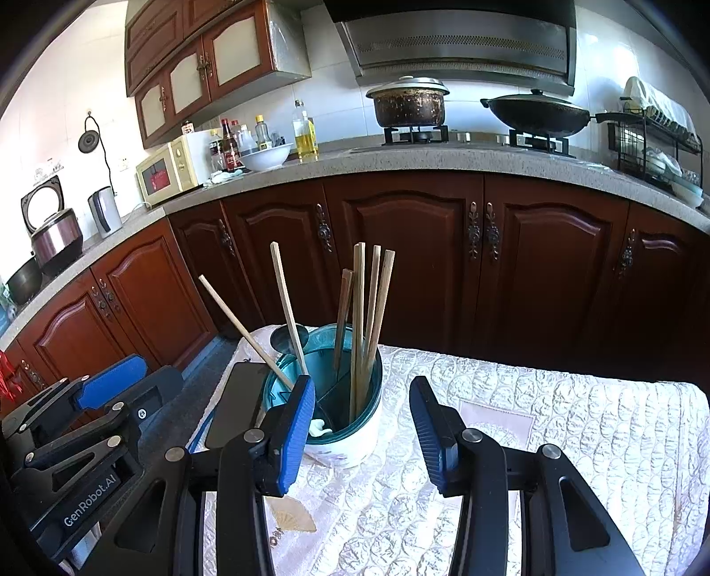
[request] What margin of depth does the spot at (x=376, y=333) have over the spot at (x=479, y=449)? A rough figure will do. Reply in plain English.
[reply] Estimated 17 centimeters.
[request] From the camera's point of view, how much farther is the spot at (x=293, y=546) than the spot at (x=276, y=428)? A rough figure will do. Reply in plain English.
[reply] Something like 13 centimeters.
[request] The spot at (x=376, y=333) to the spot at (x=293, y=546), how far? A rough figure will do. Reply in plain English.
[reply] Just about 25 centimeters.
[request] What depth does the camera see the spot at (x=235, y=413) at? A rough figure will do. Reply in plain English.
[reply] It's 37 centimeters away.
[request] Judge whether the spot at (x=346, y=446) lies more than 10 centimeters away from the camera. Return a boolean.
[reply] True
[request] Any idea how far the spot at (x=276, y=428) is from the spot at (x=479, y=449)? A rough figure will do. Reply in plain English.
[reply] Straight line: 7 centimeters.
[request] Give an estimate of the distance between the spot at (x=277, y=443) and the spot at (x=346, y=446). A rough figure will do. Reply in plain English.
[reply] About 18 centimeters, straight-line.
